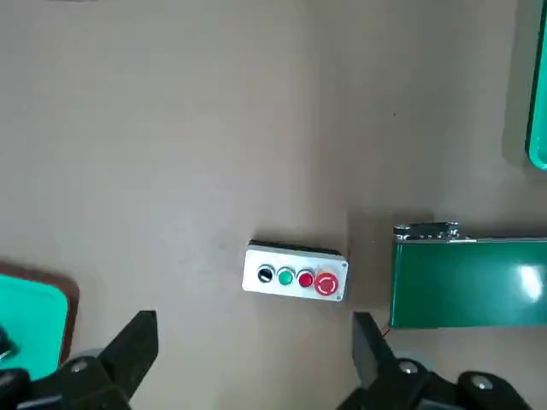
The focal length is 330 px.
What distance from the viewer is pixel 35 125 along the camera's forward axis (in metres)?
0.569

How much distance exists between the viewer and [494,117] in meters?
0.581

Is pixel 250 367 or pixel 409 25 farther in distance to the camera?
pixel 250 367

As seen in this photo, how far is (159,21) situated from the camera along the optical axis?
0.547 meters

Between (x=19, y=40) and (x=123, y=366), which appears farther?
(x=19, y=40)

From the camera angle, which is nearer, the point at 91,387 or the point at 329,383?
the point at 91,387

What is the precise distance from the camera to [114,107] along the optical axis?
0.567m

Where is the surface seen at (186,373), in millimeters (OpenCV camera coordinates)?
(-173, 322, 646)

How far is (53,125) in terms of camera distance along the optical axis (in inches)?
22.43

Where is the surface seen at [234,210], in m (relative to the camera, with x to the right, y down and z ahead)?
(-0.072, 0.001, 0.598)

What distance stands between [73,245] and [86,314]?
13.6 centimetres

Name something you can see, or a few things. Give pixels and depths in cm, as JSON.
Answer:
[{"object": "control box", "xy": [294, 273], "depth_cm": 54.3}]

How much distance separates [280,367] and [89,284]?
0.398 m

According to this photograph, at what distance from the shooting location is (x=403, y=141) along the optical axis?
1.918 ft

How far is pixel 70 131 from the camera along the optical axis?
0.572 meters

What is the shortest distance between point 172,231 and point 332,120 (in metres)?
0.347

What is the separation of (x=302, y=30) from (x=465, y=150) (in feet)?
1.167

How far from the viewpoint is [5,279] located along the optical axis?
0.588 meters
